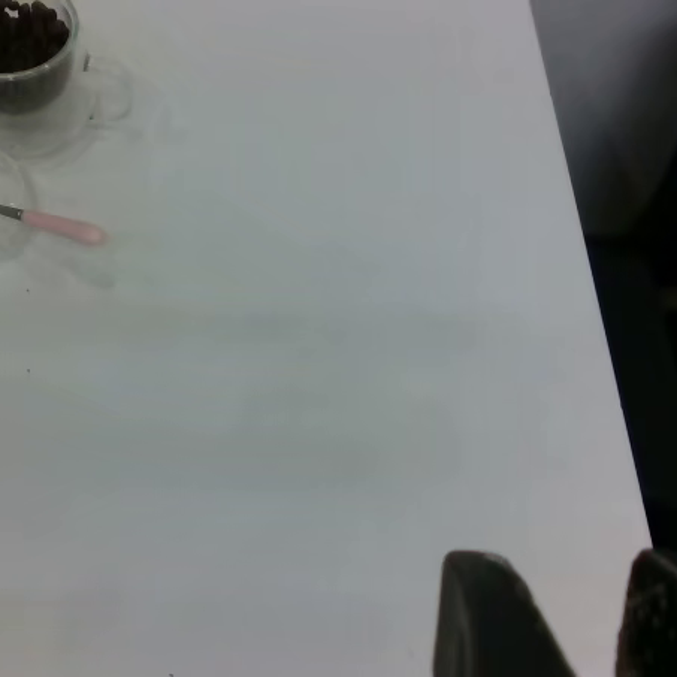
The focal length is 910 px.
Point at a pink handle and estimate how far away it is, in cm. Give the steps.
Pixel: (84, 232)
Edges: (23, 217), (104, 238)
Size in the image = √((104 − 23)² + (238 − 217)²) = 84 px
True size ≈ 5.1 cm
Depth = focal length × true size ÷ size in the image = 910 × 5.1 ÷ 84 = 55.2 cm
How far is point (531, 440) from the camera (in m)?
0.505
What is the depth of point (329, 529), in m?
0.476
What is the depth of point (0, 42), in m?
0.540
